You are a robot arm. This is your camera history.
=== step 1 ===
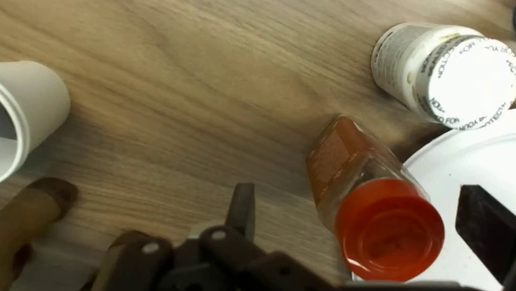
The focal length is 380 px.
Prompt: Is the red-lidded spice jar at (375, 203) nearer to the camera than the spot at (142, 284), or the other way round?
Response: The spot at (142, 284)

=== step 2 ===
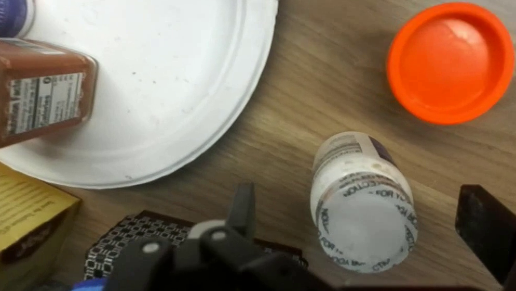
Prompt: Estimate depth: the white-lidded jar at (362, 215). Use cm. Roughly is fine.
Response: 15 cm

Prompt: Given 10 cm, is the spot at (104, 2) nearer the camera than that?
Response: No

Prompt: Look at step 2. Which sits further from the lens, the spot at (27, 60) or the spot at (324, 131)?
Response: The spot at (324, 131)

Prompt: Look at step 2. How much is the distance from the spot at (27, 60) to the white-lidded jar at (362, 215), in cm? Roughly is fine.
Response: 17 cm

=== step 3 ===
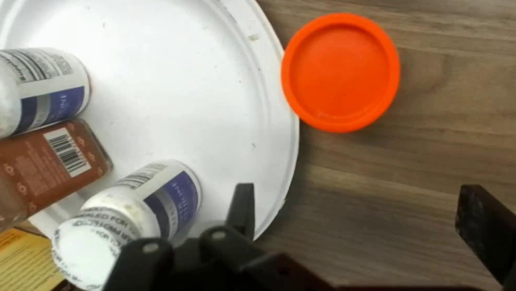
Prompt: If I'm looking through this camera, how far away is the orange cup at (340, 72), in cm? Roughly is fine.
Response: 17 cm

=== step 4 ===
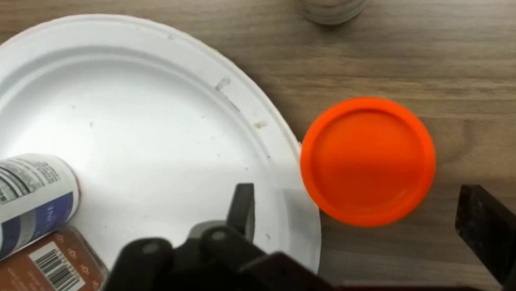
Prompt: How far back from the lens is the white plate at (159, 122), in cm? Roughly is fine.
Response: 21 cm

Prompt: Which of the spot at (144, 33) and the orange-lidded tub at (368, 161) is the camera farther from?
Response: The spot at (144, 33)

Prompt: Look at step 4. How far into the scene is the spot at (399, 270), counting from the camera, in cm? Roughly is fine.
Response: 20 cm

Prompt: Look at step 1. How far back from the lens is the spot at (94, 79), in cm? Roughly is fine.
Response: 24 cm

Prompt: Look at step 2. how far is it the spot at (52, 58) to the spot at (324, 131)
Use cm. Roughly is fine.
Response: 15 cm

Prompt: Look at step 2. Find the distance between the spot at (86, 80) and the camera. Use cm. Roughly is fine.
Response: 23 cm

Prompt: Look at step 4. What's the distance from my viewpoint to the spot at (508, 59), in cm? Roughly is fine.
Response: 17 cm

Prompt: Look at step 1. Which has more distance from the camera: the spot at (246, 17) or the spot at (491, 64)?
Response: The spot at (246, 17)

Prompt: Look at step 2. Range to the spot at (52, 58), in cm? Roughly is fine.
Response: 20 cm

